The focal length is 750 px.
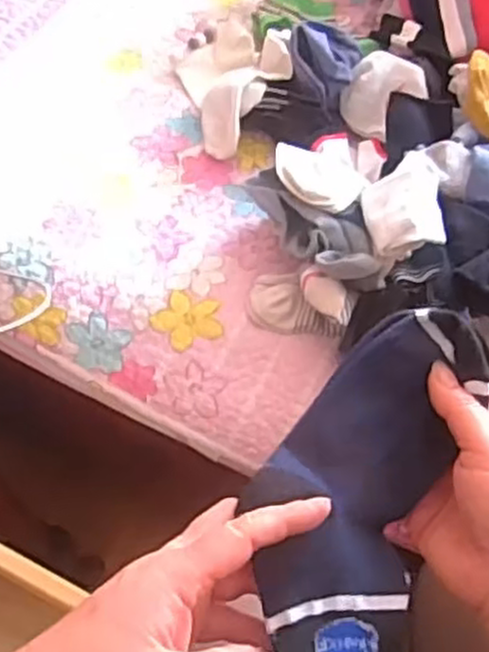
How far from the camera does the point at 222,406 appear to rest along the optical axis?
652mm

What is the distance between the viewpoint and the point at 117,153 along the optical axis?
765 mm

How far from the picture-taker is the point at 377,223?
603mm

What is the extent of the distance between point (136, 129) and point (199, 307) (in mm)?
224

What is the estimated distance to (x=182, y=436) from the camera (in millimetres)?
667

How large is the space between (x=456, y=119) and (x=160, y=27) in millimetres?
354

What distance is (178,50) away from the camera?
815 millimetres

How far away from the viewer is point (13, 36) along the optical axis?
835 millimetres

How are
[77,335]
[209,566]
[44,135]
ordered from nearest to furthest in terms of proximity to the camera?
[209,566], [77,335], [44,135]

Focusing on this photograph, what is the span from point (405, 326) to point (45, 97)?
54.3 cm

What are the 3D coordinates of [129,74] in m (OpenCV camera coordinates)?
(-0.121, -0.269, 0.818)

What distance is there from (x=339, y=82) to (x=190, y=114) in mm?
163

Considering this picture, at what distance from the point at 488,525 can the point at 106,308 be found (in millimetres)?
422

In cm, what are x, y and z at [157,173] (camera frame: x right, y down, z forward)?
(-8.4, -15.2, 76.1)

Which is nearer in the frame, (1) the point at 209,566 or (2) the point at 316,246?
(1) the point at 209,566

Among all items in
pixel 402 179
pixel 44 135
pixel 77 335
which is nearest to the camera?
pixel 402 179

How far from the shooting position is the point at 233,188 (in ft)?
2.45

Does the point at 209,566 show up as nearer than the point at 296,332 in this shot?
Yes

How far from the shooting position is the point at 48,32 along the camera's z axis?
2.752ft

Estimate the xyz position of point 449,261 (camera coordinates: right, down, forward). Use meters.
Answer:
(0.169, -0.054, 0.602)

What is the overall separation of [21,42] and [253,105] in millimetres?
279

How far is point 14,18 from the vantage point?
848 millimetres

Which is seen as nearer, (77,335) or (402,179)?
(402,179)
